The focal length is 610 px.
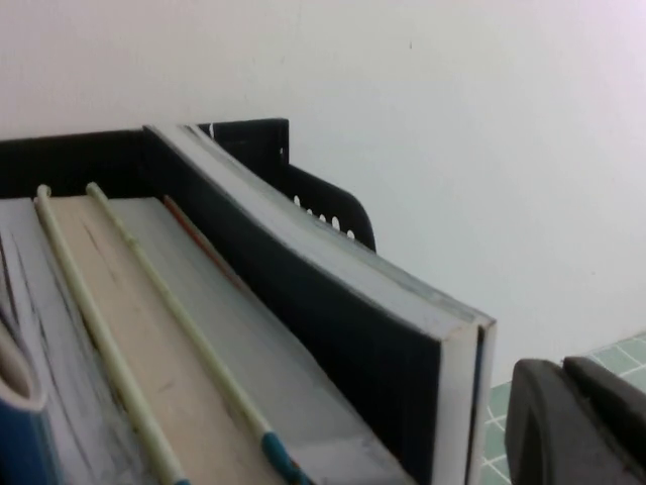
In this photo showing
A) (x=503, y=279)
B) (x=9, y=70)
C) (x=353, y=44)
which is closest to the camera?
(x=9, y=70)

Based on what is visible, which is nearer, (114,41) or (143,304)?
(143,304)

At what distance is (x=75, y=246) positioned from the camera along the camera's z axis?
217 millimetres

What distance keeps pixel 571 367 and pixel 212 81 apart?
269mm

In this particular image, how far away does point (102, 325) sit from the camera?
0.172 m

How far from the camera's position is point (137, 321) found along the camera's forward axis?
6.97 inches

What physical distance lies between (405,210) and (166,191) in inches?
8.40

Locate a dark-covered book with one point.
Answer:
[353,323]

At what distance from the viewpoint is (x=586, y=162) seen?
1.753ft

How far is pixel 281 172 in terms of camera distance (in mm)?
362

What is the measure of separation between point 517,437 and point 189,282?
12.7cm

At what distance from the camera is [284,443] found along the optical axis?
0.140 m

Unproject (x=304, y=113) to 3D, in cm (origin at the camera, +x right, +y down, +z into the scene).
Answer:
(-1.3, -8.1, 36.9)

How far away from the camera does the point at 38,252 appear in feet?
0.702

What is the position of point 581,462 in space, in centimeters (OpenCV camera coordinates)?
(3.3, 2.7, 7.9)

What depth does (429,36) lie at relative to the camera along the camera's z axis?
394 millimetres

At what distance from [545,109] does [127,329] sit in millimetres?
400

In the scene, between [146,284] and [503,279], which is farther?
[503,279]
